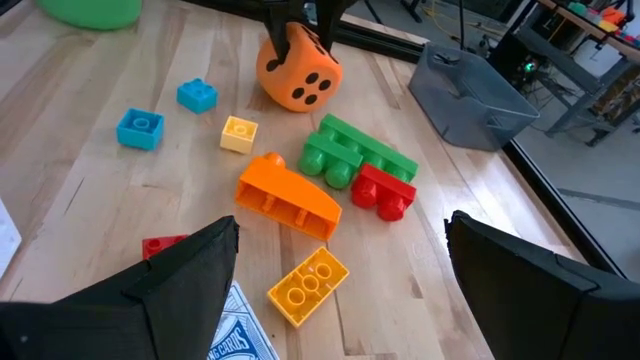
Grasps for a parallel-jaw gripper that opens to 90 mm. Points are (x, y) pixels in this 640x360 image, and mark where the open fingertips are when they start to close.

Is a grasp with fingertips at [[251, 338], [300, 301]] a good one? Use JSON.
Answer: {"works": false, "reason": "finger_hits_object"}

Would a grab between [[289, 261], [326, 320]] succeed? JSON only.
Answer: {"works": true}

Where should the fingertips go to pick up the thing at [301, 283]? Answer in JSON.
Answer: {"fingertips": [[281, 267], [329, 317]]}

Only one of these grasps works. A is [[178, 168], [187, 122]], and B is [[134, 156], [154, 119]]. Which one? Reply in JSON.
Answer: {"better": "B", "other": "misses"}

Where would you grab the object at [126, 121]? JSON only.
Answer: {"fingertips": [[112, 129], [171, 143]]}

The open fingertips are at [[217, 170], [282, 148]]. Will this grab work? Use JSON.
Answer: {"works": false, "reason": "slips"}

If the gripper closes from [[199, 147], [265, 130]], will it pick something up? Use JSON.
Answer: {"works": true}

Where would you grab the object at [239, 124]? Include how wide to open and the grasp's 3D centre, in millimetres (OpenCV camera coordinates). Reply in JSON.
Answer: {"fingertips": [[213, 134], [261, 147]], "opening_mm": 53, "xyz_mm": [-86, -39, 352]}

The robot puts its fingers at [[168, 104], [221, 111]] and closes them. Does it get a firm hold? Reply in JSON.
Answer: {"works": false, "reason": "slips"}

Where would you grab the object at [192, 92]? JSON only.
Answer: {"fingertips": [[170, 95], [222, 104]]}

